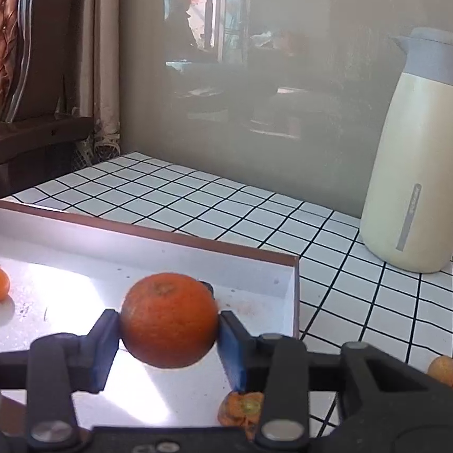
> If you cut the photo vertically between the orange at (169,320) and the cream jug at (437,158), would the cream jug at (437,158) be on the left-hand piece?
no
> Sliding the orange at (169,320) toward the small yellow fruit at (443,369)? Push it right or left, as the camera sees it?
right
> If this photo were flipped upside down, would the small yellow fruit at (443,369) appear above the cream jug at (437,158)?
yes
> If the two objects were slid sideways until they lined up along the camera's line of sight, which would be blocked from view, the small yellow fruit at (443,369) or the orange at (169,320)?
the small yellow fruit
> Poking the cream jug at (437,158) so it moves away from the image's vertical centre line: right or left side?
left
